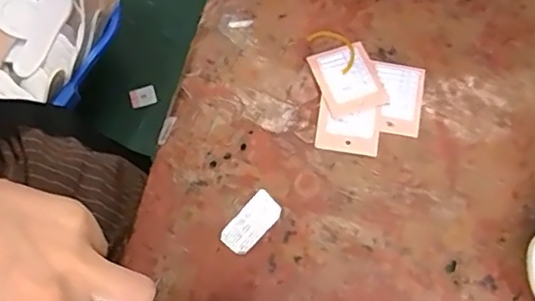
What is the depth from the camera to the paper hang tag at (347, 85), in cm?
36.6
